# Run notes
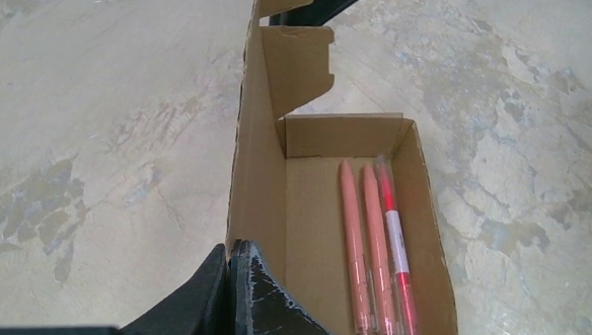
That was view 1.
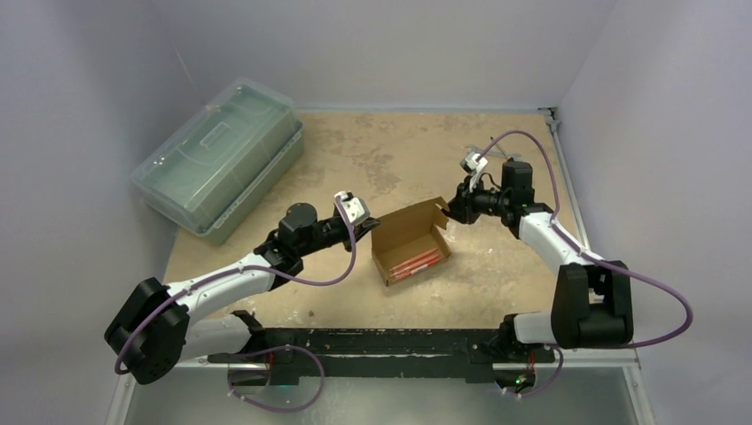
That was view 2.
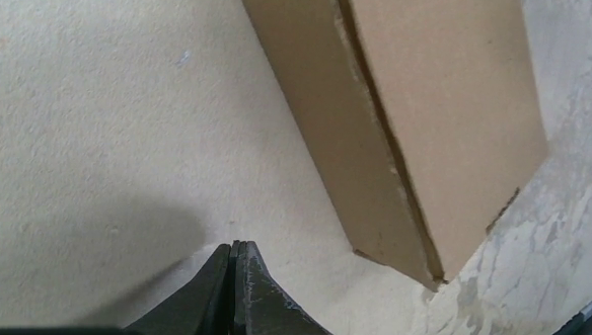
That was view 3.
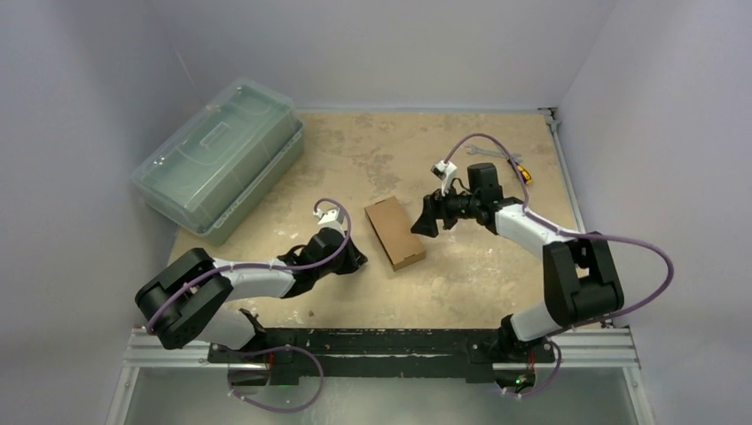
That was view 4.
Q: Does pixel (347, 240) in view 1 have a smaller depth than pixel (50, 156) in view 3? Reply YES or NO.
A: NO
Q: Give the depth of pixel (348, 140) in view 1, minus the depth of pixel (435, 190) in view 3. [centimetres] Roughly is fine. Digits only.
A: 19
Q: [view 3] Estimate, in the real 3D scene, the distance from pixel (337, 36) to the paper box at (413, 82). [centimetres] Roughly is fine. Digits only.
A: 3
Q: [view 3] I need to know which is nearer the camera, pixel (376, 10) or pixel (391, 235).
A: pixel (376, 10)
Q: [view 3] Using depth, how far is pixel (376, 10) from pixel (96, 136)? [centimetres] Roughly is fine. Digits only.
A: 9
